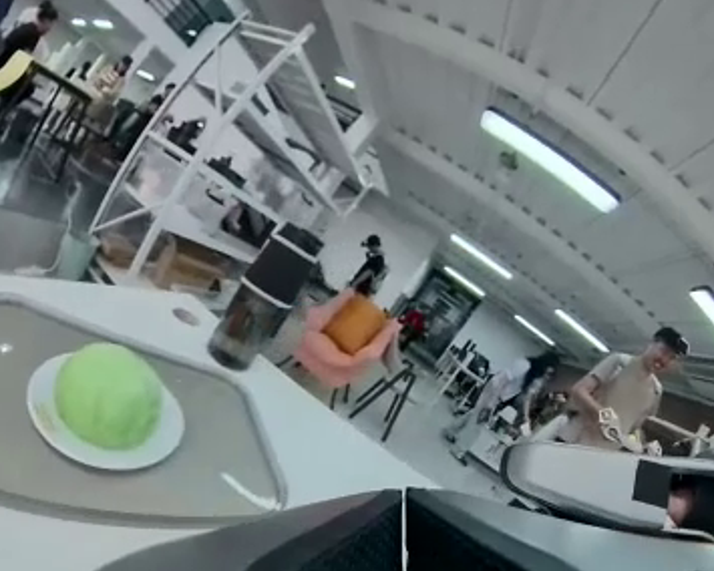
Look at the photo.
Q: For this image, determine the depth of the spot at 314,187.
A: 2.61 m
Q: Say whether the spot at 346,332 sits closer to the lens than the spot at 242,485 does.
A: Nope
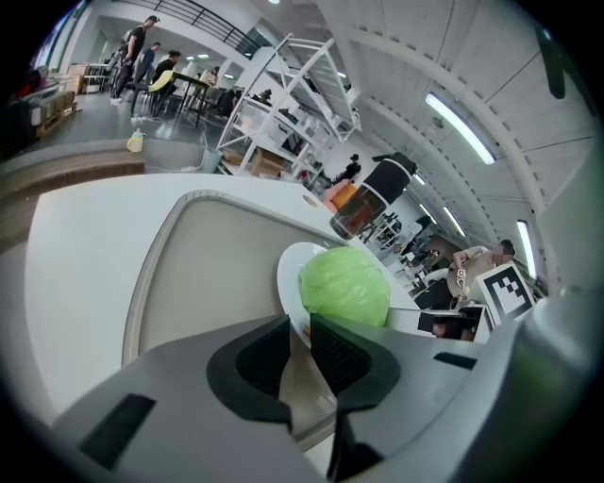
Q: For this image, determine the depth of the spot at 321,127.
A: 1.72 m
Q: Say whether the spot at 392,181 sits closer to the lens than the spot at 343,250 does.
A: Nope
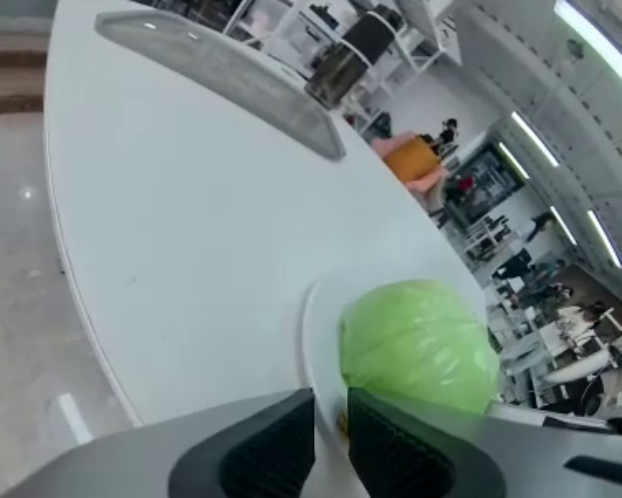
Q: For this image, determine the depth of the spot at 495,406.
A: 0.12 m
Q: Say whether the spot at 361,373 sits closer to the lens than the spot at 354,116 does.
A: Yep
